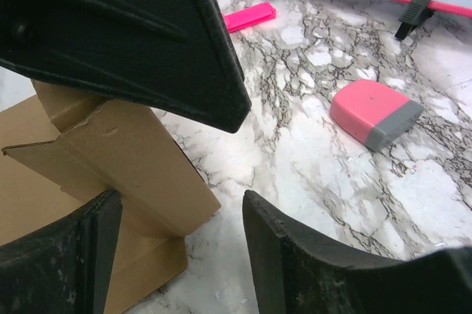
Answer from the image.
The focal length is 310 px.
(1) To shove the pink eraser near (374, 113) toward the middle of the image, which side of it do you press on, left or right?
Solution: right
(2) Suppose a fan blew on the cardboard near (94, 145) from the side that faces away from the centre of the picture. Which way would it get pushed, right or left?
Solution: right
